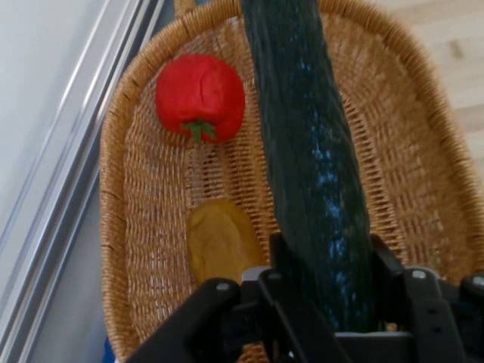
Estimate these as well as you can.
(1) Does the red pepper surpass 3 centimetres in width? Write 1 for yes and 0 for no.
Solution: 1
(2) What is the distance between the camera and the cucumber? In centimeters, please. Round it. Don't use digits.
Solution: Fifteen centimetres
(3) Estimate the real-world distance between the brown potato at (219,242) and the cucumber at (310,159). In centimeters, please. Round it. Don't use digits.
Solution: Eighteen centimetres
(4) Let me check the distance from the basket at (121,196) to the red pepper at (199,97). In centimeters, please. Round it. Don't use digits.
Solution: Ten centimetres
